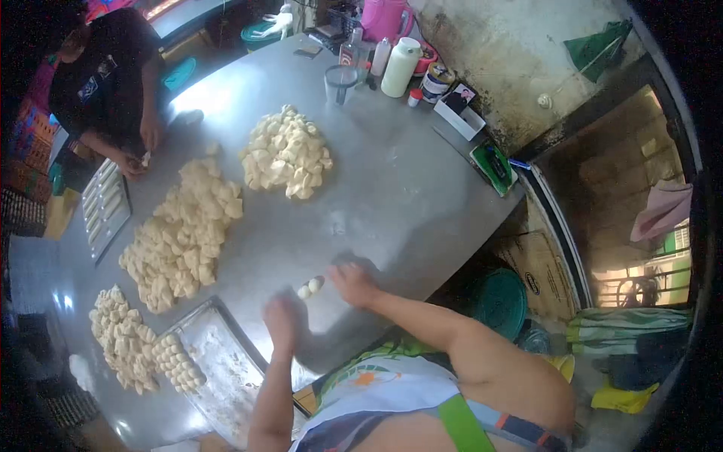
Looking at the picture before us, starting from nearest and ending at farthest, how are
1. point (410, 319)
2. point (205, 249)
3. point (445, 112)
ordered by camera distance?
point (410, 319)
point (205, 249)
point (445, 112)

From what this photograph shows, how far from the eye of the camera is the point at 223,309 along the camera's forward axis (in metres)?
0.520

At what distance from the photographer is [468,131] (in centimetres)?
72.8

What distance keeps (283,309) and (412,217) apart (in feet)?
1.430

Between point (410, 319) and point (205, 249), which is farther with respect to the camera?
point (205, 249)

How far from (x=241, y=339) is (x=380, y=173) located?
0.614 m

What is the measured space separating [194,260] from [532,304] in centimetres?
148.5

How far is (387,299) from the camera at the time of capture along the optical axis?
0.519m

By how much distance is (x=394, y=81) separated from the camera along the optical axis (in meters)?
0.676

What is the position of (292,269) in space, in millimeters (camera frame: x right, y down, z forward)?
(-169, 110, 614)

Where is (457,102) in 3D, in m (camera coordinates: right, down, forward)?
(0.387, -0.476, 0.712)

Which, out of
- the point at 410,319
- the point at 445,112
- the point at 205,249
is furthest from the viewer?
the point at 445,112

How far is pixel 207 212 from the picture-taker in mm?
548

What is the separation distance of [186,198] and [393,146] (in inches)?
25.66

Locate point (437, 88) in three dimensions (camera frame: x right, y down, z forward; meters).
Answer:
(0.303, -0.519, 0.695)

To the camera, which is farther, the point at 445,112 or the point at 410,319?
the point at 445,112

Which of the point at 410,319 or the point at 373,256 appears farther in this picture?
the point at 373,256

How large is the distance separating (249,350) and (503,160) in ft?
3.470

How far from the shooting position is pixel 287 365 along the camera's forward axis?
0.455 m

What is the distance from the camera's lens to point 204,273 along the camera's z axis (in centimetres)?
52.7

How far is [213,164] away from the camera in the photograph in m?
0.589

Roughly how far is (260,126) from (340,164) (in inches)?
10.91

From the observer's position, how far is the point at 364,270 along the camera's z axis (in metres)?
0.562
